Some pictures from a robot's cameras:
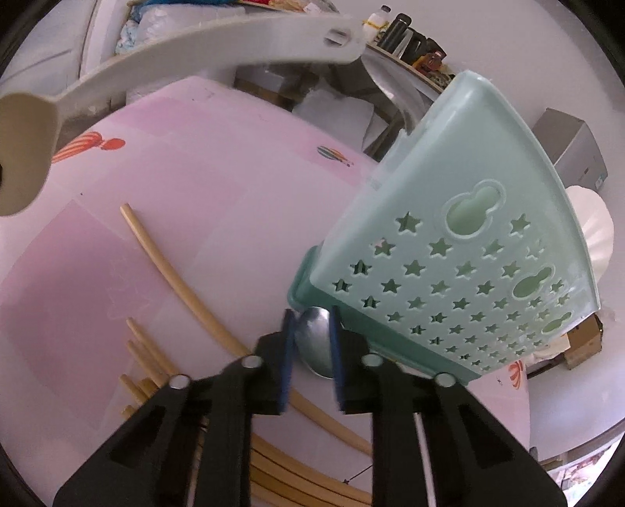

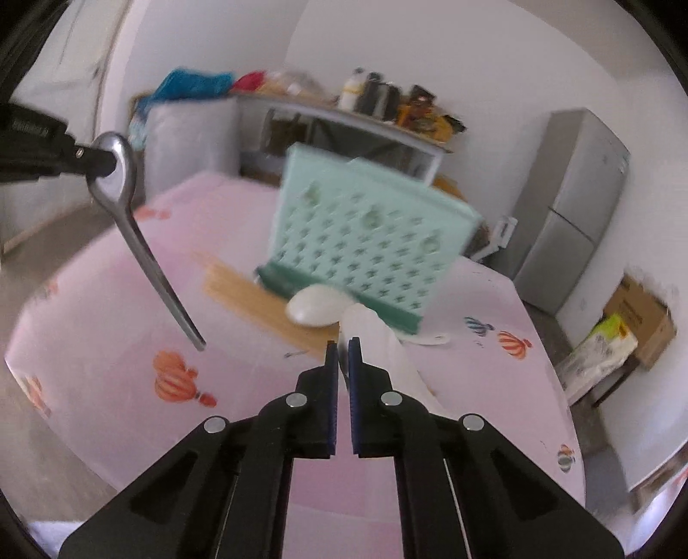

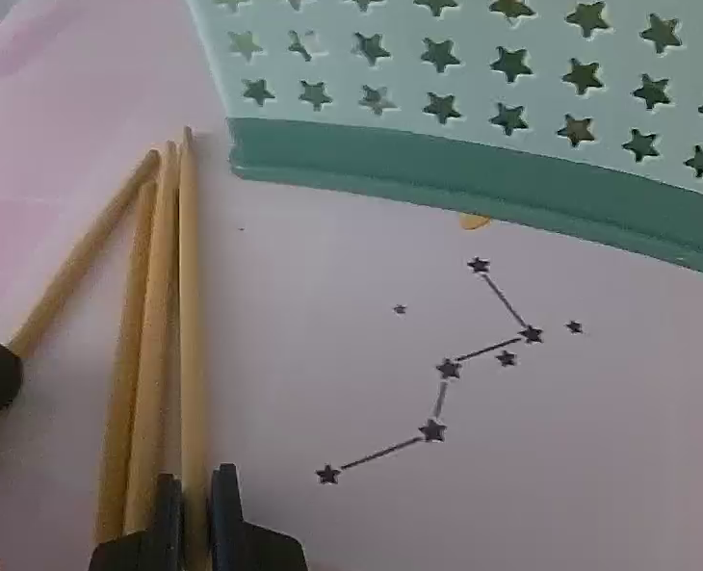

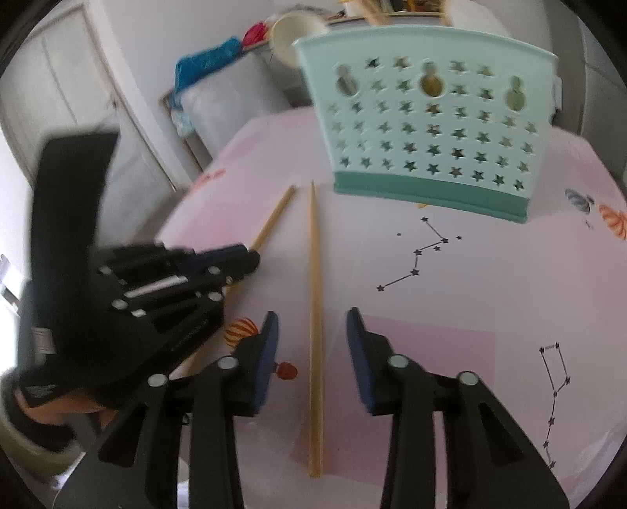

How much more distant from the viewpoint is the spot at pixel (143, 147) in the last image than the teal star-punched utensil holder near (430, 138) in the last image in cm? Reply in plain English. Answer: Approximately 111.1 centimetres.
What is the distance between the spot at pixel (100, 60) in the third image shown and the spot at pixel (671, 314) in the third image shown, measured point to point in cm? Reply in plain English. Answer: I get 27.3 centimetres.
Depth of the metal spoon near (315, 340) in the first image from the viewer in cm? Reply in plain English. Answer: Depth: 11.4 centimetres.
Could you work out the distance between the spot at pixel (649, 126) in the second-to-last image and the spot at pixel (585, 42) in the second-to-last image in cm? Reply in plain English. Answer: Estimated: 2.7 centimetres.
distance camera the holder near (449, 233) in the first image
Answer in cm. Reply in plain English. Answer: 8.0 centimetres from the camera.
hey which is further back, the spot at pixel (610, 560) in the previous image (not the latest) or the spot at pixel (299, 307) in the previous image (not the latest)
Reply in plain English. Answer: The spot at pixel (299, 307) in the previous image (not the latest) is farther.
